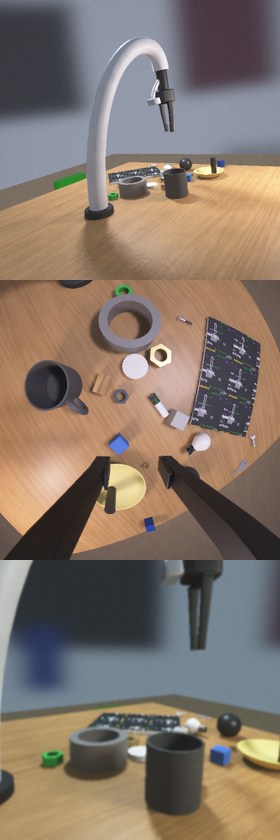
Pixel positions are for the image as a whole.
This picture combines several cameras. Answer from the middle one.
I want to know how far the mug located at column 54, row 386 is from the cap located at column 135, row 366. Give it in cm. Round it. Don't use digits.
sixteen centimetres
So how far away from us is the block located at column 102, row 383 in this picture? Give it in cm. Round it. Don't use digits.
twenty-seven centimetres
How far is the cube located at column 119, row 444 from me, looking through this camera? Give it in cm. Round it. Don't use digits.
twenty-nine centimetres
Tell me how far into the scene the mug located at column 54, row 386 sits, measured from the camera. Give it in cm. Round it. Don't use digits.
twenty-eight centimetres
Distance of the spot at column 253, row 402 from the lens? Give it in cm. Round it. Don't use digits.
thirty-three centimetres
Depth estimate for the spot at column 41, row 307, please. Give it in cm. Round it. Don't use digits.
twenty-five centimetres
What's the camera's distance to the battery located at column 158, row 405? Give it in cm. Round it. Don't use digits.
thirty centimetres
